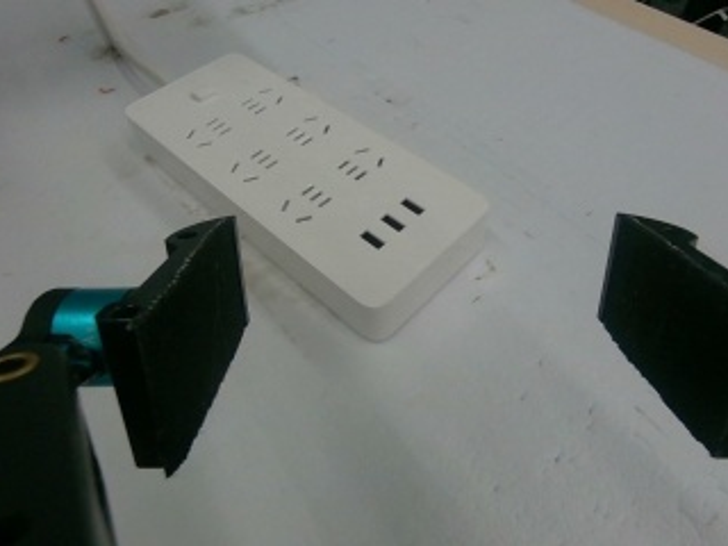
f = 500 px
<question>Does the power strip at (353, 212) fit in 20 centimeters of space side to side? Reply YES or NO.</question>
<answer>YES</answer>
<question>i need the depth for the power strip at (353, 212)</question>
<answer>roughly 0.241 meters</answer>
